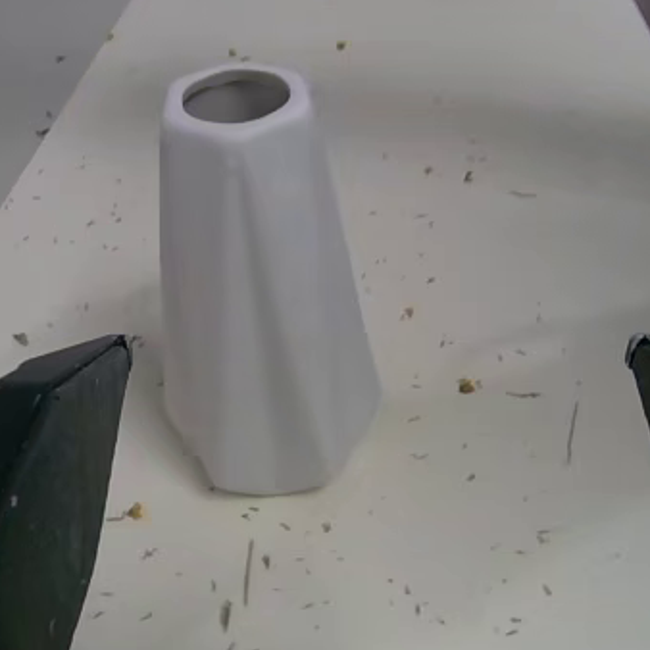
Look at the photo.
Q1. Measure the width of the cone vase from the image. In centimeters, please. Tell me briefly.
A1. Roughly 5.9 cm.

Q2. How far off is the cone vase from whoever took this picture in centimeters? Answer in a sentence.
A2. The cone vase sits about 21.8 cm away.

